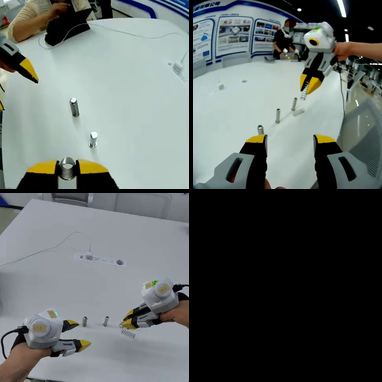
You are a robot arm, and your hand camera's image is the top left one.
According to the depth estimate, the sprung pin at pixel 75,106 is 10 in from the camera.
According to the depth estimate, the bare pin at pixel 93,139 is 8 in from the camera.
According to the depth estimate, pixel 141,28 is 25 in from the camera.
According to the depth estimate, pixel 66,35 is 20 in from the camera.
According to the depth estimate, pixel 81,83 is 14 in from the camera.
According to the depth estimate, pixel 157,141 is 10 in from the camera.
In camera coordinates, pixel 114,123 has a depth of 11 in.
